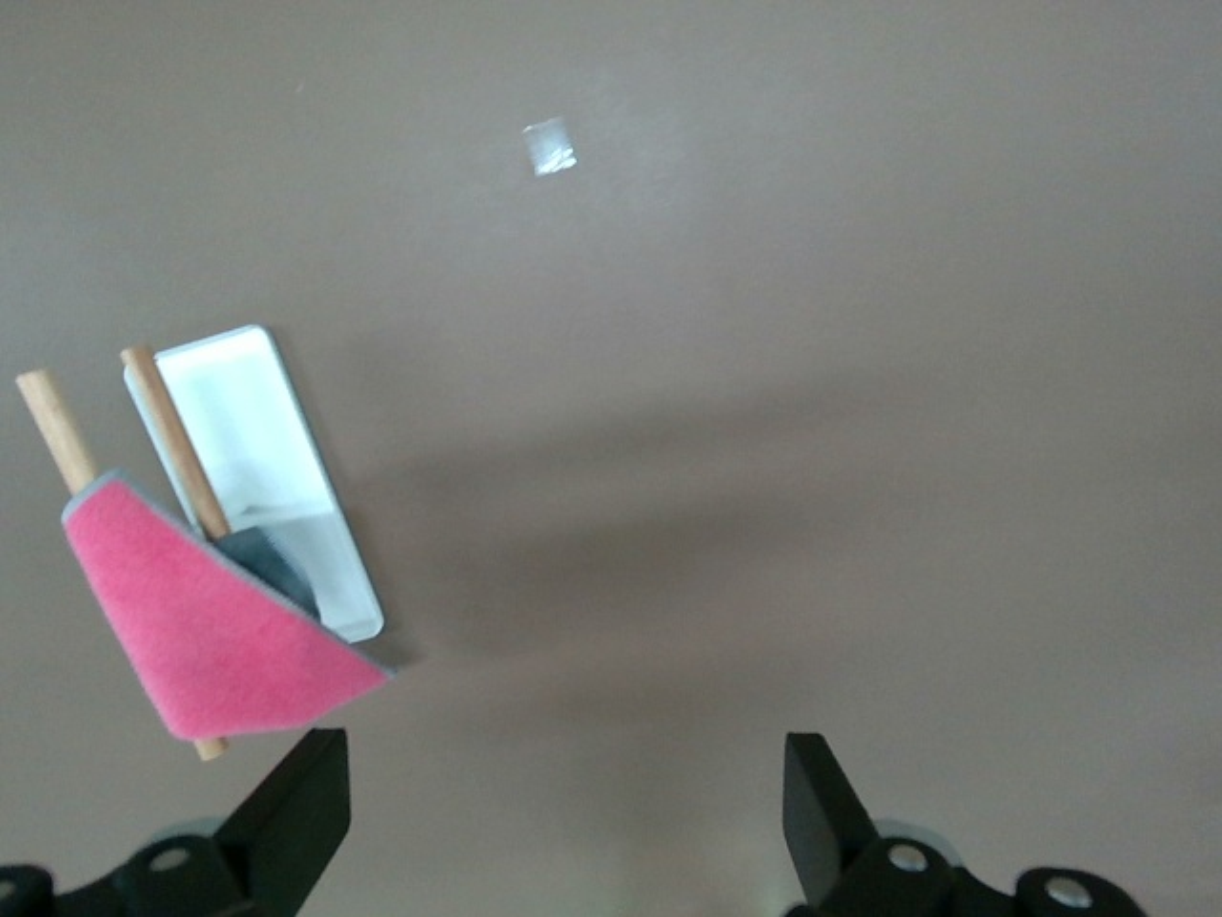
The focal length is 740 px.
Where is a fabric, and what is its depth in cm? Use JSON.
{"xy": [231, 660], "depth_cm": 44.4}
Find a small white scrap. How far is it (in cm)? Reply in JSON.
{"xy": [548, 144], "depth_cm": 47.4}
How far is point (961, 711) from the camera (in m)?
0.583
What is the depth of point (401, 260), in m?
0.494
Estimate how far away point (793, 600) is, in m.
0.558
